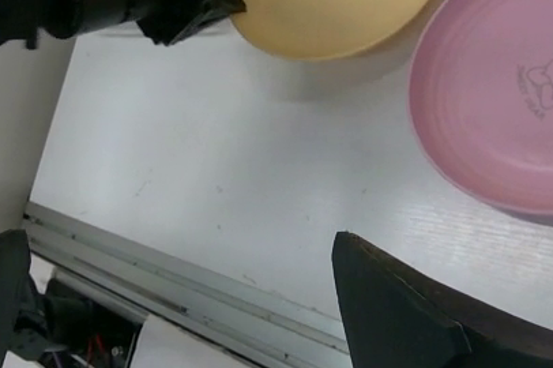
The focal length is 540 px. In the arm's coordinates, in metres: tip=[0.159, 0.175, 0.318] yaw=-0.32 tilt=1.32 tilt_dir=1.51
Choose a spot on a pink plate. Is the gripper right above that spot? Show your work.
Pink plate: at (518, 70)
Going straight down, the gripper lands at: (510, 316)
Offset right in the picture ≈ 0.035 m
Offset up in the picture ≈ 0.170 m
Picture right, in the arm's axes = (cos(yaw), sin(yaw)) = (cos(-0.32), sin(-0.32)) = (0.949, -0.315)
Picture up, in the arm's axes = (-sin(yaw), cos(yaw)) = (0.315, 0.949)
Move = offset right × picture right + offset up × picture up = 0.035 × (0.949, -0.315) + 0.170 × (0.315, 0.949) = (0.087, 0.150) m
Goal = tip + move = (0.159, 0.175) + (0.087, 0.150) = (0.246, 0.325) m
Length of the move = √(0.087² + 0.150²) = 0.173 m
Lined up (within 0.02 m)? 0.173 ≥ 0.02, so no
